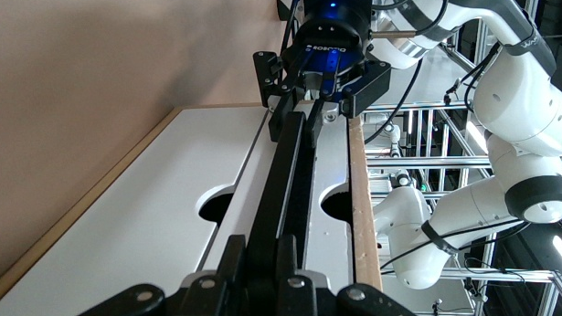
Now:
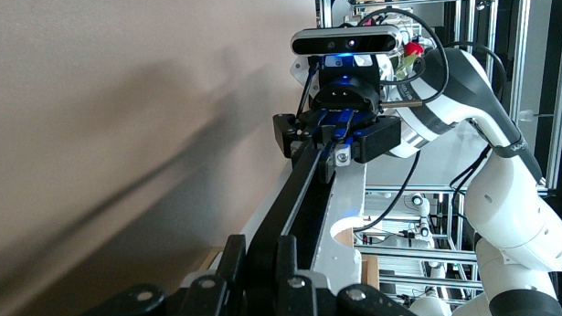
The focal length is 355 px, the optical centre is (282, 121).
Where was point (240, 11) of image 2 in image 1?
out of view
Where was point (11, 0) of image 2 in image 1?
out of view
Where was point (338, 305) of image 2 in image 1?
on the gripper
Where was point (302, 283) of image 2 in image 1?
on the gripper
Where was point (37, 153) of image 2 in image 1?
out of view
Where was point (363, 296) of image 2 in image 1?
on the gripper
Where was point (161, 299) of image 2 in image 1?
on the gripper
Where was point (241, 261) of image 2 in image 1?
on the gripper
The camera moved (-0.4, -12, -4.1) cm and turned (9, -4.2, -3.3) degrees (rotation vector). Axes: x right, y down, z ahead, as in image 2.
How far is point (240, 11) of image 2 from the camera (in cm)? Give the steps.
Match in image 1: out of view, so can't triangulate
Depth ≈ 57.4 cm
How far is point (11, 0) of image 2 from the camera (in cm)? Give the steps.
Match in image 1: out of view, so can't triangulate
Depth ≈ 20.4 cm
